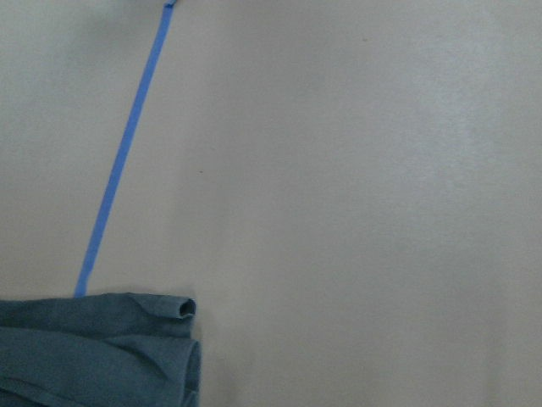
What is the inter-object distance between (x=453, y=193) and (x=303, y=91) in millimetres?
143

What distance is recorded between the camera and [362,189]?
296 mm

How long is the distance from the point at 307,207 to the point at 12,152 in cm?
27.1

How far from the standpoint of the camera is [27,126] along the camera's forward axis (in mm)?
357

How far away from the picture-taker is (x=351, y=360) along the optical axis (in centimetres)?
26.5

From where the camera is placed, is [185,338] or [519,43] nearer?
[185,338]

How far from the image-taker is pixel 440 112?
0.996 ft

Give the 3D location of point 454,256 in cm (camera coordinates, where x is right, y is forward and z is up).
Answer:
(12.8, 27.4, -3.8)

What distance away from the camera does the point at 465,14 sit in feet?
1.060

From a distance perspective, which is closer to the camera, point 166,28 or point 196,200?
point 196,200

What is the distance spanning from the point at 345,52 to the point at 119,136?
8.12 inches

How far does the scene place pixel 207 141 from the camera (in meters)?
0.326

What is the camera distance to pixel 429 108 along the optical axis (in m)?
0.306

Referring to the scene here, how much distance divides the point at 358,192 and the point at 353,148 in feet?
0.118

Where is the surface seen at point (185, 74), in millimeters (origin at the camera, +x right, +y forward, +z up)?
(-76, 347, 113)

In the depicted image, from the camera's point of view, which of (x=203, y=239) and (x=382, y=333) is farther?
(x=203, y=239)

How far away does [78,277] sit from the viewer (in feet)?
1.021

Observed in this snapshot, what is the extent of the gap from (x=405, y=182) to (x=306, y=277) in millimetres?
102

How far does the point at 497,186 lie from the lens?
282mm

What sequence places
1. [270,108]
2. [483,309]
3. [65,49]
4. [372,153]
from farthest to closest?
[65,49] > [270,108] > [372,153] > [483,309]

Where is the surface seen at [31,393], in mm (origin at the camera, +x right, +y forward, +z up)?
(-175, 283, -139)

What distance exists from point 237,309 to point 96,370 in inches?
4.31

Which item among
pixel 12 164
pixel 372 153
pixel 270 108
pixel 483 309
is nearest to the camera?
pixel 483 309
